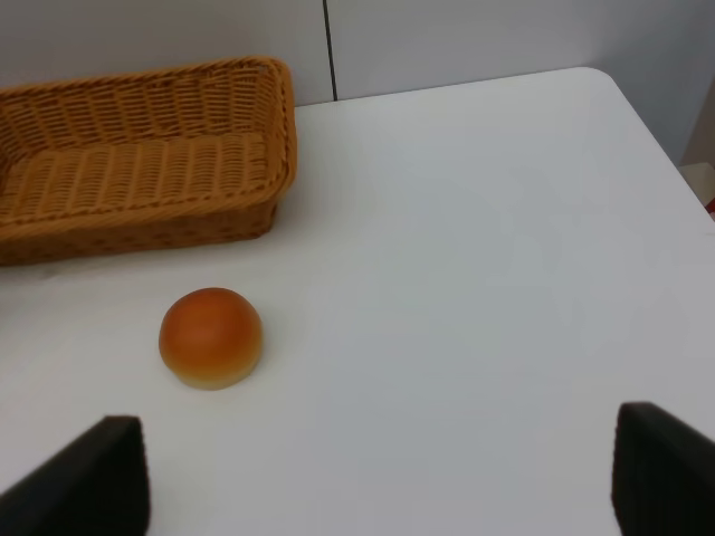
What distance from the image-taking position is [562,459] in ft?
1.294

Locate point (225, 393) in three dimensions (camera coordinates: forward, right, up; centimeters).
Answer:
(44.5, -8.6, -8.0)

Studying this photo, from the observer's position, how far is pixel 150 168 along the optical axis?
0.602 m

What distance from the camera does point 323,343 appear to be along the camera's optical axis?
0.466 metres

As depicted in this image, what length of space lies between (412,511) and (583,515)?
9.3 cm

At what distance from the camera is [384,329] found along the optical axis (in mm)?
470

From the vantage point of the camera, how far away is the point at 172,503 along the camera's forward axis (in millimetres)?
397

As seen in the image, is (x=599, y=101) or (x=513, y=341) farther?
(x=599, y=101)

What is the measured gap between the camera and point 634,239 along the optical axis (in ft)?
1.664

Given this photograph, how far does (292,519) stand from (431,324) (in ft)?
0.528

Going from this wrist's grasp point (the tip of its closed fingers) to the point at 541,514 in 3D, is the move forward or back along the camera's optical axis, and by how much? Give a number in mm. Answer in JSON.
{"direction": "forward", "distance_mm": 254}

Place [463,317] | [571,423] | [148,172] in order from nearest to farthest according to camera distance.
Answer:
[571,423] < [463,317] < [148,172]

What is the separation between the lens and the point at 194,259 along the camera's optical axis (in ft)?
1.747

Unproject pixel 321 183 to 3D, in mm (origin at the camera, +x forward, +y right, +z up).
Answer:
(583, -30, 77)

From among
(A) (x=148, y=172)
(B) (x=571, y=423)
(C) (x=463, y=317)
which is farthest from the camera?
(A) (x=148, y=172)

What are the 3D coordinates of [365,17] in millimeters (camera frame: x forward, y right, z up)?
(599, 9, 226)

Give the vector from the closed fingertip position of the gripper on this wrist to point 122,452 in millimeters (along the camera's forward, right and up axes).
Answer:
(-4, -45, 0)

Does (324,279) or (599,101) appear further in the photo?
(599,101)

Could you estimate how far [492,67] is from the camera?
2.148 ft

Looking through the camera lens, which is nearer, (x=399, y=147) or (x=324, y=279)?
(x=324, y=279)

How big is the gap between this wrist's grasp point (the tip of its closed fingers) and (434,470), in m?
0.292

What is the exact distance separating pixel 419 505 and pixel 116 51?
1.509 ft

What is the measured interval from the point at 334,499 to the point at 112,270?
0.865 ft

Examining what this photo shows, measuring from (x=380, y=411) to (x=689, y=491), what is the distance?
332mm

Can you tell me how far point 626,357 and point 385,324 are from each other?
0.158m

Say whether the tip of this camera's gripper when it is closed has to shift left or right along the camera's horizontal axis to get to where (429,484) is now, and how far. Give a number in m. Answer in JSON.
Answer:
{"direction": "right", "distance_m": 0.038}

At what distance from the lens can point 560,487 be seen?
383mm
